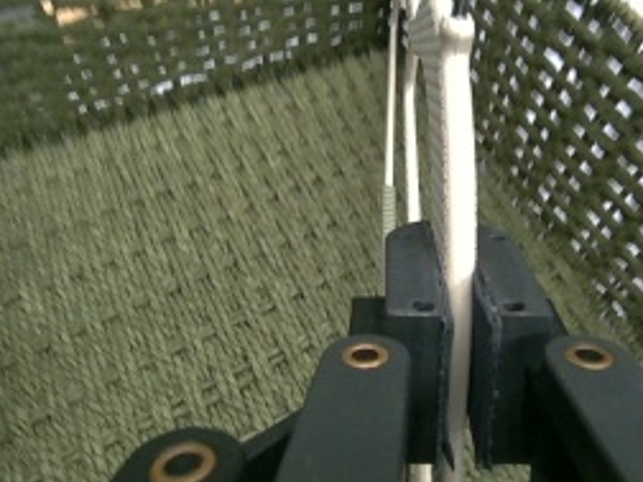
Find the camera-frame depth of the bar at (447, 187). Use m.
0.074

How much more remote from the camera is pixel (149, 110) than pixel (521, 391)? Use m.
0.227

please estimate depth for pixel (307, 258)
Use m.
0.253

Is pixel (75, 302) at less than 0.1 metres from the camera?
No

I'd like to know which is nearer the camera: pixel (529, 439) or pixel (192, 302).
pixel (529, 439)

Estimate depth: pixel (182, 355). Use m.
0.230

